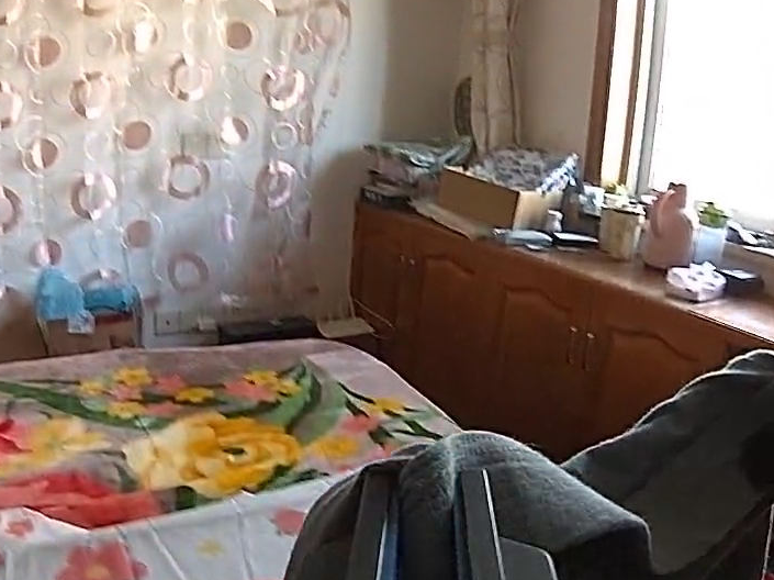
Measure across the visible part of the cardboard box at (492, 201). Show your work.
Physical span ≈ 34.0 cm
Edges: (438, 190), (546, 213)
Span in the image = √((546 − 438)² + (213 − 190)²) = 110 px
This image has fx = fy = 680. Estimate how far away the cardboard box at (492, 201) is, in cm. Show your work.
Depth = focal length × physical span ÷ span in the image = 680 × 34.0 ÷ 110 = 210.2 cm
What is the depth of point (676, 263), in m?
1.691
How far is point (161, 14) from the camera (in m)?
1.756
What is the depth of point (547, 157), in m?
2.057
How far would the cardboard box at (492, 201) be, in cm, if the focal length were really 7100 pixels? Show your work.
Depth = focal length × physical span ÷ span in the image = 7100 × 34.0 ÷ 110 = 2194.5 cm
